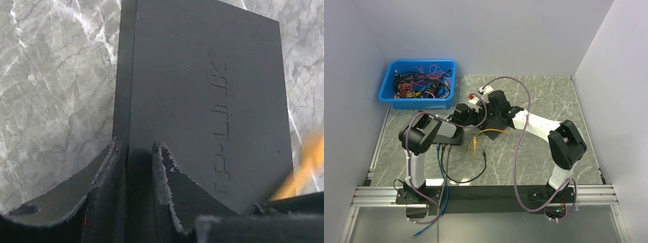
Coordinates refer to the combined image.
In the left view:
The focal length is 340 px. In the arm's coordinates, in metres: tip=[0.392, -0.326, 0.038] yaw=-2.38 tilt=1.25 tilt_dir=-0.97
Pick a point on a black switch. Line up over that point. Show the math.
Black switch: at (198, 89)
Going straight down, the gripper lands at: (135, 148)
Gap right in the image ≈ 0.033 m
Gap up in the image ≈ 0.033 m
Image right, in the arm's axes = (cos(yaw), sin(yaw)) = (cos(-2.38), sin(-2.38)) = (-0.724, -0.690)
Image up, in the arm's axes = (-sin(yaw), cos(yaw)) = (0.690, -0.724)
Move = gap right × image right + gap up × image up = 0.033 × (-0.724, -0.690) + 0.033 × (0.690, -0.724) = (-0.001, -0.047) m
Target = tip + move = (0.392, -0.326) + (-0.001, -0.047) = (0.391, -0.373) m
Length of the move = √((-0.001)² + (-0.047)²) = 0.047 m
Lined up already (within 0.02 m)? 0.047 ≥ 0.02, so no
